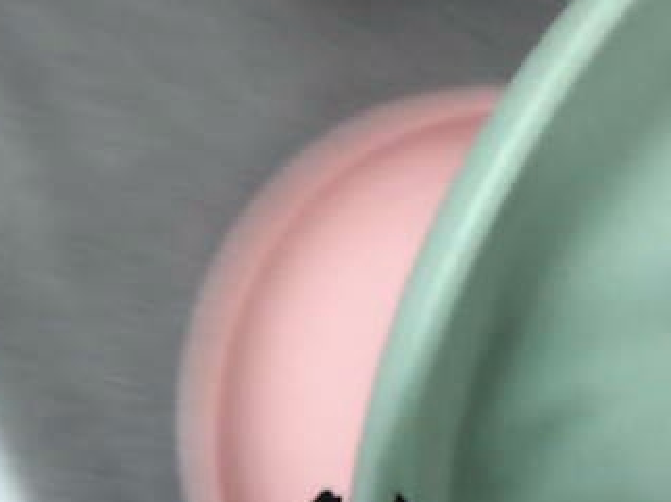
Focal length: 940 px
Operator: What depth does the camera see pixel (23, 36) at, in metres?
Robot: About 0.321 metres.
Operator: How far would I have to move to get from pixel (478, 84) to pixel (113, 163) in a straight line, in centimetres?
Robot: About 12.8 centimetres.
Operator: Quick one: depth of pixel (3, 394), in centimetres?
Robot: About 28.7 centimetres.
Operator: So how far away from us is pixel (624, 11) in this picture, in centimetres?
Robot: About 9.1 centimetres.
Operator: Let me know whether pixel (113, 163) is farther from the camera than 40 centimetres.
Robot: No.
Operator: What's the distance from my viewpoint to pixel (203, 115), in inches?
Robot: About 12.5 inches.
